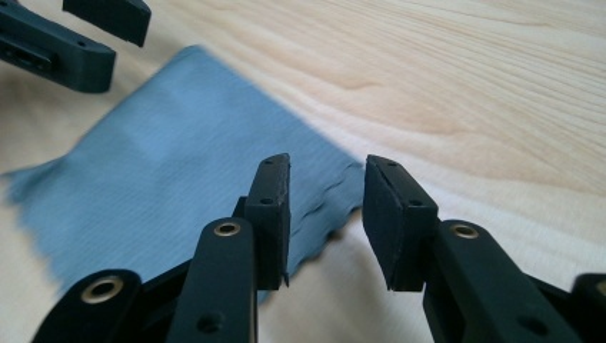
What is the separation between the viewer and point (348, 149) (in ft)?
0.482

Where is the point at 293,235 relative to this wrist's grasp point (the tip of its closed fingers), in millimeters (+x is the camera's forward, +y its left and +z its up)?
(14, 12, -19)

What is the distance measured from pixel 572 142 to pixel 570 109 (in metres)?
0.021

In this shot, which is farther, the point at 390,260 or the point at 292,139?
the point at 292,139

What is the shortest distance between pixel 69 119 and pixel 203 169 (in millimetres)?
105

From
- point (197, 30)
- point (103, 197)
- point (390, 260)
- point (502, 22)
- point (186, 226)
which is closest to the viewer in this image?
point (390, 260)

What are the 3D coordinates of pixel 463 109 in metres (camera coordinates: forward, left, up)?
(0.152, -0.079, 0.030)

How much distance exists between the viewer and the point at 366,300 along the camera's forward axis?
0.364ft

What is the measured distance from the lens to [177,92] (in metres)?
0.174

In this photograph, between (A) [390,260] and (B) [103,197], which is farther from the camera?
(B) [103,197]

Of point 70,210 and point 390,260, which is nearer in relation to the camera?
point 390,260

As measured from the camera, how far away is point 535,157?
134mm

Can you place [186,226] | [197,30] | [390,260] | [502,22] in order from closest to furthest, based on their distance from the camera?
[390,260], [186,226], [502,22], [197,30]

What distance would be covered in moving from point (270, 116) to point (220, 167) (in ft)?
0.127

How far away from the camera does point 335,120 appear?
157 mm

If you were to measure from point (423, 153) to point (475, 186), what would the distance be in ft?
0.083

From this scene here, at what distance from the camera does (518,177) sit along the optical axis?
129 millimetres

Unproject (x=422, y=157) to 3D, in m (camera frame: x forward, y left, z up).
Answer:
(0.140, -0.054, 0.006)

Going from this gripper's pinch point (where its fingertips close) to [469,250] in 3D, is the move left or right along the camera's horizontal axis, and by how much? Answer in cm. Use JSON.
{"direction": "right", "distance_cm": 2.3}

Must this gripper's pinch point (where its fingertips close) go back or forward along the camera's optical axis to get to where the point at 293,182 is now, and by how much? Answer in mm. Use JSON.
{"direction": "forward", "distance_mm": 19}

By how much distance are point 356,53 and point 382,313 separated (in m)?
0.141

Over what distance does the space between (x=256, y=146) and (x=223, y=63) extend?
0.071 metres

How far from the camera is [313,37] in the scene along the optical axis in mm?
196

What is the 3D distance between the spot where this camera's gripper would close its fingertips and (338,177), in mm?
18

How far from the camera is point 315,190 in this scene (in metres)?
0.127

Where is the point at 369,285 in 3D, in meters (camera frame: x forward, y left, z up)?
(0.113, -0.025, -0.042)

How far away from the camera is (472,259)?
0.057m
